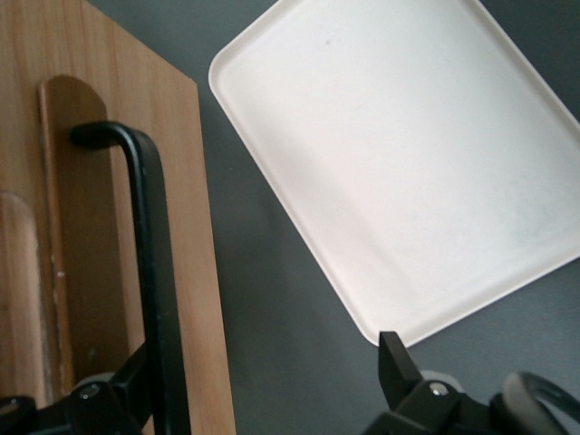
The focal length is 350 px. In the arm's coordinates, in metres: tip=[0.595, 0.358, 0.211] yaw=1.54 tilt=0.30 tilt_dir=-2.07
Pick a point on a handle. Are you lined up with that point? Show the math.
Handle: at (169, 408)
Spot straight below the gripper: (344, 268)
Error right in the image ≈ -0.023 m
Error up in the image ≈ -0.013 m
Image right, in the arm's axes = (cos(yaw), sin(yaw)) = (cos(1.54), sin(1.54)) = (0.031, 1.000)
Image up, in the arm's axes = (-sin(yaw), cos(yaw)) = (-1.000, 0.031)
Move = error right × image right + error up × image up = -0.023 × (0.031, 1.000) + (-0.013) × (-1.000, 0.031) = (0.012, -0.023) m
Goal = tip + move = (0.595, 0.358) + (0.012, -0.023) = (0.607, 0.335) m
Distance to move = √(0.012² + (-0.023)²) = 0.026 m
Lined up (within 0.02 m)? 0.026 ≥ 0.02, so no
